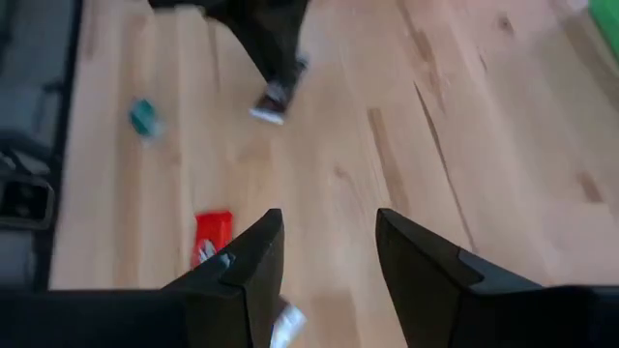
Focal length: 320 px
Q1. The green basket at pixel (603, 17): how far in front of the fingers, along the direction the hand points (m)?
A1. 0.162 metres more.

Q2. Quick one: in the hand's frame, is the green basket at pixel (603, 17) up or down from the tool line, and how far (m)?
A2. You'd move 0.081 metres up.

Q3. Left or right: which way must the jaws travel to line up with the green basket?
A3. Easy: right.

